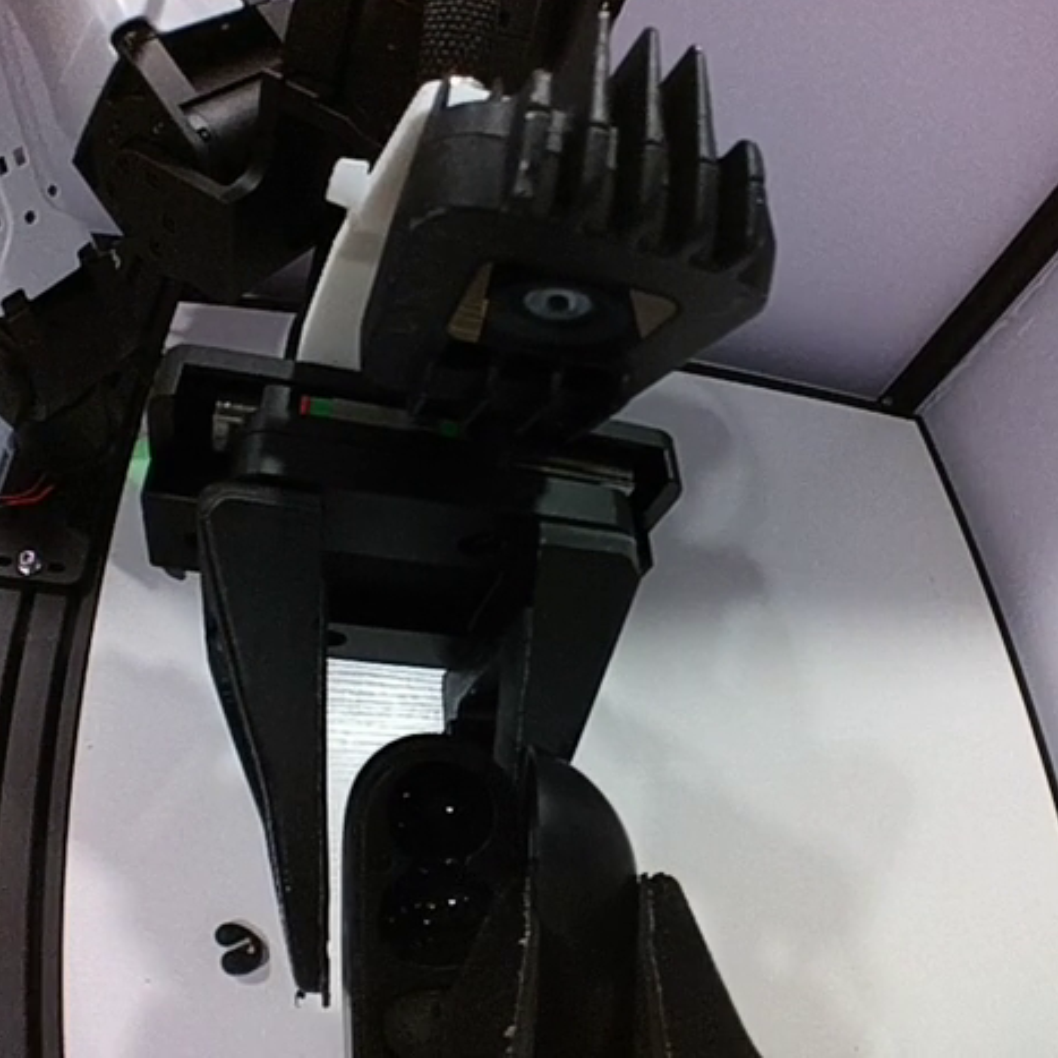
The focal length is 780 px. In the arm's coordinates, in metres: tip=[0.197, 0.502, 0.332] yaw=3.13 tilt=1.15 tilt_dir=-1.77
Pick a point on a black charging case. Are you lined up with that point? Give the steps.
Black charging case: at (429, 843)
Spot straight below the gripper: (351, 985)
Offset right in the image: about -0.019 m, after correcting for the viewing angle (in raw pixels, the point is right of the landing spot)
Offset up in the image: about 0.012 m
Image right, in the arm's axes = (cos(yaw), sin(yaw)) = (cos(3.13), sin(3.13)) = (-1.000, 0.012)
Image up, in the arm's axes = (-sin(yaw), cos(yaw)) = (-0.012, -1.000)
Move = offset right * image right + offset up * image up = -0.019 * (-1.000, 0.012) + 0.012 * (-0.012, -1.000) = (0.019, -0.012) m
Goal = tip + move = (0.197, 0.502) + (0.019, -0.012) = (0.216, 0.490) m
Length of the move = sqrt(0.019^2 + (-0.012)^2) = 0.022 m
Lined up (within 0.02 m)? 0.022 >= 0.02, so no
